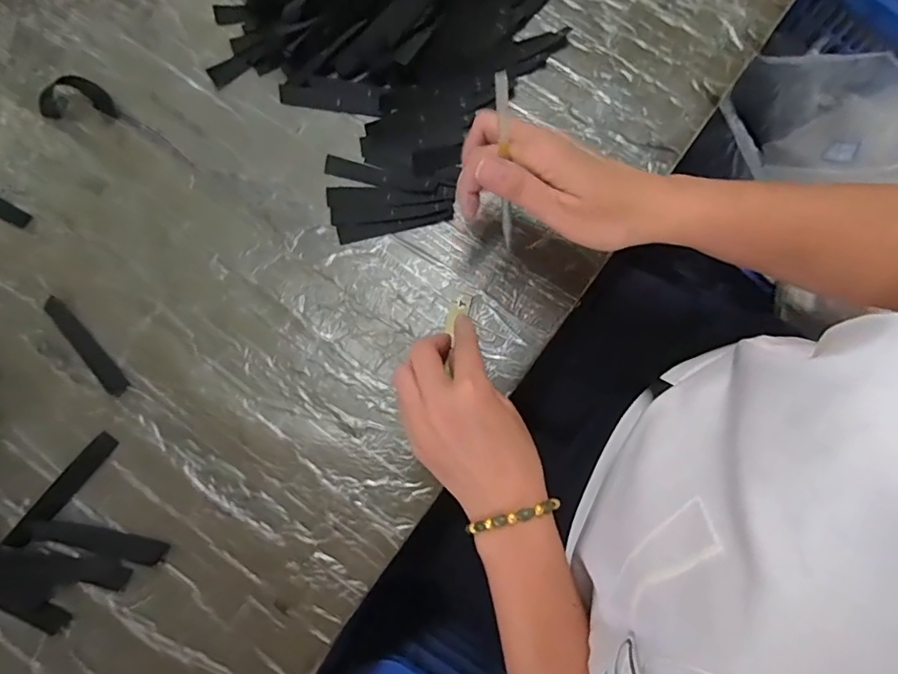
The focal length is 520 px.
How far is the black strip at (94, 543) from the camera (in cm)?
35.5
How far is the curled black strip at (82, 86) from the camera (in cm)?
41.9
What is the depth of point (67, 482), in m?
0.36
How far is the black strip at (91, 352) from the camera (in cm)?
38.3
